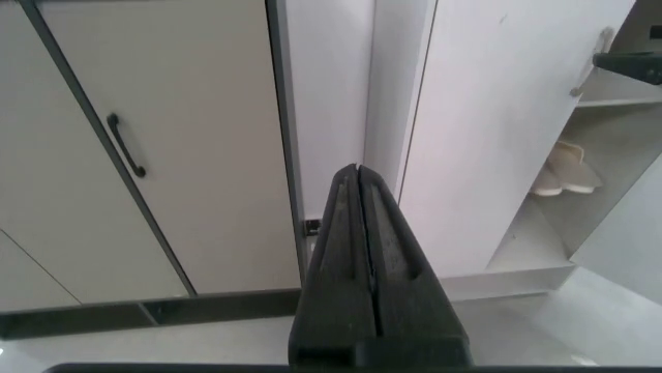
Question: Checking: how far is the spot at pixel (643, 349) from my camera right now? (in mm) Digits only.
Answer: 799

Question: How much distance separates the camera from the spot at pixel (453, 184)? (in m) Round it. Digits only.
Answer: 0.58

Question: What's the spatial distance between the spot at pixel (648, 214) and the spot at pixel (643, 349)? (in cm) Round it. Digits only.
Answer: 39

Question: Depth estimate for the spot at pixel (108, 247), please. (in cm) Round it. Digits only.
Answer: 60

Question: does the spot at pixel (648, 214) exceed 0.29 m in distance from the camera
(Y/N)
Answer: Y

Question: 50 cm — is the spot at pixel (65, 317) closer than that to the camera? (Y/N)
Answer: N

